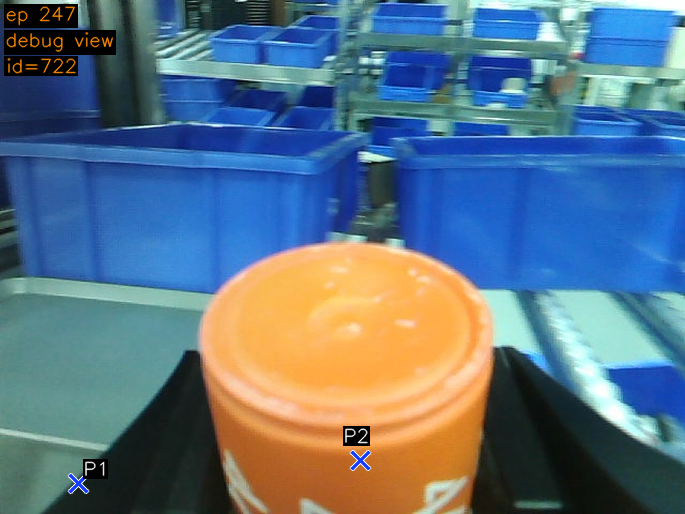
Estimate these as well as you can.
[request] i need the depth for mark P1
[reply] Approximately 3.1in.
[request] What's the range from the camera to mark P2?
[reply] Approximately 2.7in.
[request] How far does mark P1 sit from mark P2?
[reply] Straight line: 1.7in.
